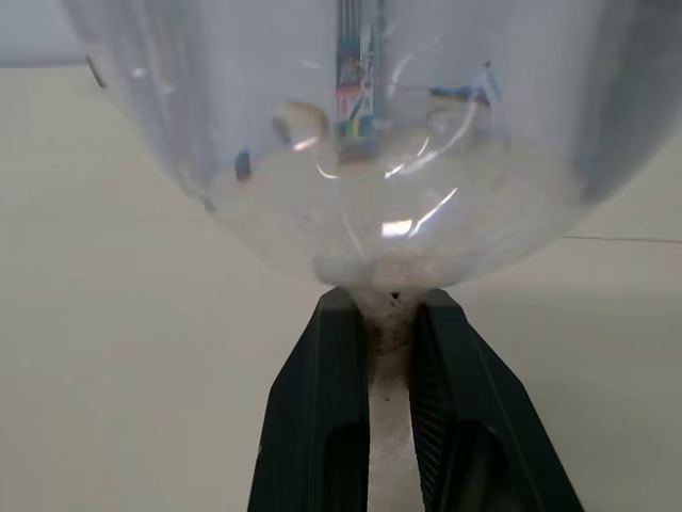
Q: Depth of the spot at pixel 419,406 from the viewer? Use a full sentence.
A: From the look of it, the spot at pixel 419,406 is 3.0 inches from the camera.
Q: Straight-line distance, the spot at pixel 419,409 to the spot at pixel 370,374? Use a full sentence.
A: The segment joining the spot at pixel 419,409 and the spot at pixel 370,374 has a length of 0.5 inches.
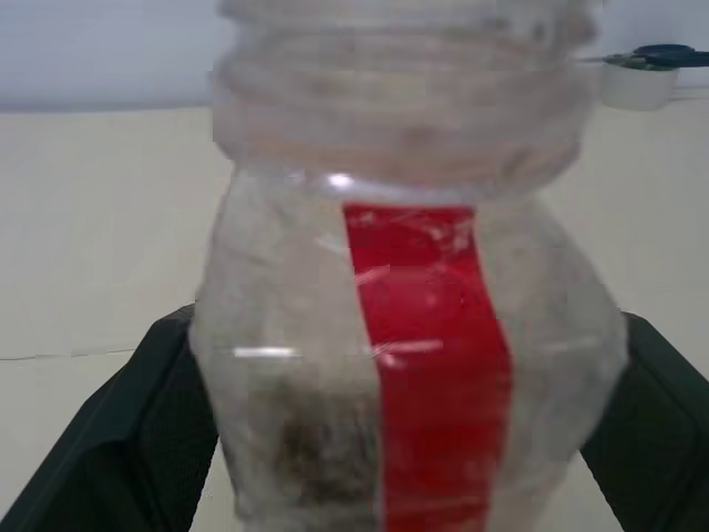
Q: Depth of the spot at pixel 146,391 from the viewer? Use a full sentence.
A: From the look of it, the spot at pixel 146,391 is 2.5 inches from the camera.
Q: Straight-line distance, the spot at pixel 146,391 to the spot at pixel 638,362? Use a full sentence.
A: The segment joining the spot at pixel 146,391 and the spot at pixel 638,362 has a length of 3.0 inches.
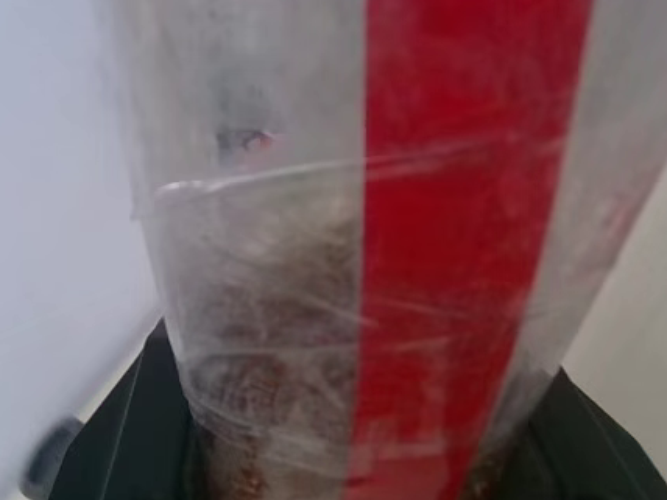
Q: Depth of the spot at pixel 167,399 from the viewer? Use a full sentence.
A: From the look of it, the spot at pixel 167,399 is 2.5 inches from the camera.
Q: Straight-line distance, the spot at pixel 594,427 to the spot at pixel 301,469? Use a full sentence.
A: The segment joining the spot at pixel 594,427 and the spot at pixel 301,469 has a length of 1.3 inches.
